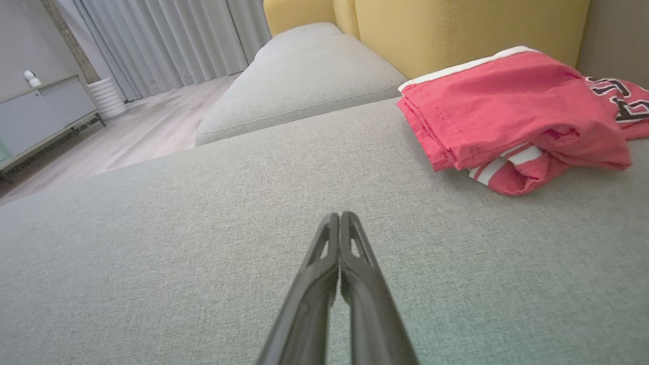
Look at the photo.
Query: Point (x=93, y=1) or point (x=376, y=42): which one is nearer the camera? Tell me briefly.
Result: In the depth comparison of point (x=93, y=1) and point (x=376, y=42), the closer one is point (x=376, y=42).
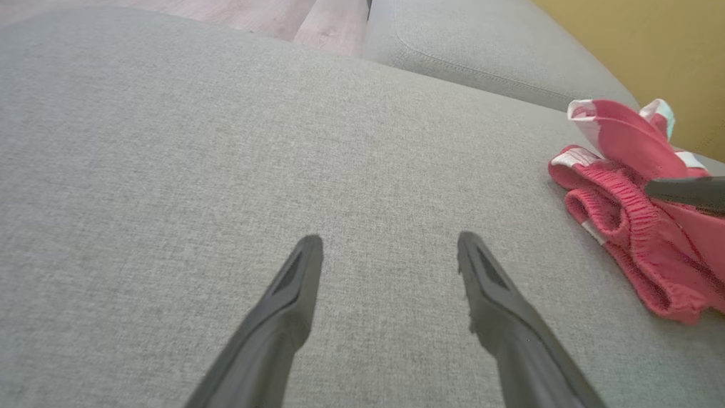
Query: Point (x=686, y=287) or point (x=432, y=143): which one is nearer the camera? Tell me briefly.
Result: In the depth comparison of point (x=686, y=287) and point (x=432, y=143), the closer one is point (x=686, y=287).
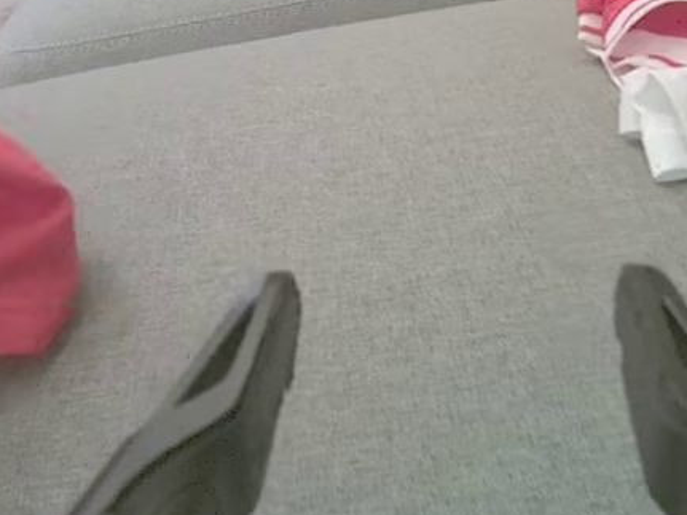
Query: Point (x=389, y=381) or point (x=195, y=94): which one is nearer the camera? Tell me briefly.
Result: In the depth comparison of point (x=389, y=381) and point (x=195, y=94), the closer one is point (x=389, y=381).
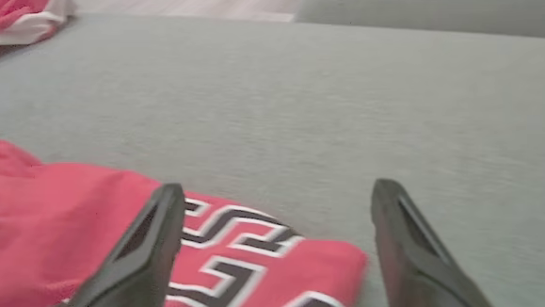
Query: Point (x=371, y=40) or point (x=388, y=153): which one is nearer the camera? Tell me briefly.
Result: In the depth comparison of point (x=371, y=40) and point (x=388, y=153), the closer one is point (x=388, y=153).
